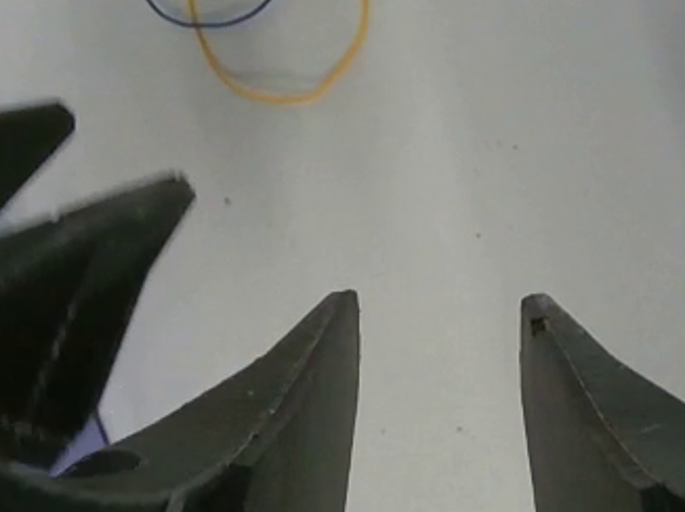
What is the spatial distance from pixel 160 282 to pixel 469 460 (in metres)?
0.18

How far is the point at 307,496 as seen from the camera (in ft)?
0.31

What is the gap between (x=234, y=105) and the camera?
36.4 cm

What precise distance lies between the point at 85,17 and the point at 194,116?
0.08 metres

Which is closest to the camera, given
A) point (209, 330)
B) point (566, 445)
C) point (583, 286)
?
point (566, 445)

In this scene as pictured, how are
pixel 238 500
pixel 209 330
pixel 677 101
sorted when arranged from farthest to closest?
pixel 209 330
pixel 677 101
pixel 238 500

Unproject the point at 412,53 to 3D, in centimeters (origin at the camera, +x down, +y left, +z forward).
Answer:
(-7.6, -2.7, 30.6)

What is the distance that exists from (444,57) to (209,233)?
15.3 centimetres

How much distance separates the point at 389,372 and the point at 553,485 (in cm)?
26.0

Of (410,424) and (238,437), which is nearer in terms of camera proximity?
(238,437)

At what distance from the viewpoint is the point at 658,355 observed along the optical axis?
0.28 meters

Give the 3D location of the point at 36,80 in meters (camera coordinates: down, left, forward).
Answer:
(-0.090, 0.154, 0.435)

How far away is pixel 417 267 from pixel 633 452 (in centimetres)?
26.0

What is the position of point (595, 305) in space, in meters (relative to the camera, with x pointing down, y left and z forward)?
(0.018, -0.093, 0.294)

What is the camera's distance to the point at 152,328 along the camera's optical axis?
17.41 inches

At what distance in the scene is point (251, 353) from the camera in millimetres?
406

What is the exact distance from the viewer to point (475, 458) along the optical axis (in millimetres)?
348

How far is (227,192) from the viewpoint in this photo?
15.03 inches

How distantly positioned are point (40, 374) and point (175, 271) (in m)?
0.20

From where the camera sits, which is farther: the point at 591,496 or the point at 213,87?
the point at 213,87

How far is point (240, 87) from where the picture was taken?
35.9 cm

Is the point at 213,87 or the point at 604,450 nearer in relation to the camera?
the point at 604,450

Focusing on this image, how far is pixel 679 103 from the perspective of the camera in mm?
255
